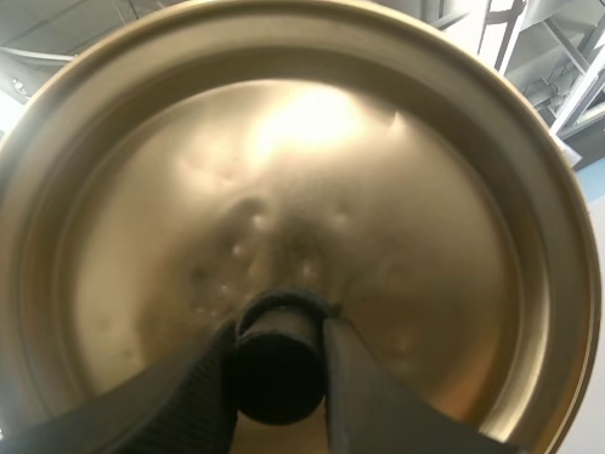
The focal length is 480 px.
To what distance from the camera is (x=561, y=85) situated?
4289 millimetres

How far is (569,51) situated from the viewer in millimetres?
3411

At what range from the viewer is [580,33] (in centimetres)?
349.7

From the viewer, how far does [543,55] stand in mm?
3597

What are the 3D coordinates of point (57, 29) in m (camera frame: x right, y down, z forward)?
(-1.103, -0.894, 2.200)

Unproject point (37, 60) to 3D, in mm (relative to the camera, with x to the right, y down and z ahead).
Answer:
(-1208, -763, 2227)

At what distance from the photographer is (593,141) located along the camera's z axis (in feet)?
16.002

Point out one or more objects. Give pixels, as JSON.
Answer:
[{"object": "lid knob", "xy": [276, 369]}]

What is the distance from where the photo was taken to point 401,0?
77.28 inches

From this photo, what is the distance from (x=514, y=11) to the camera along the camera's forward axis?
203.9 centimetres

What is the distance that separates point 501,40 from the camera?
7.278 feet
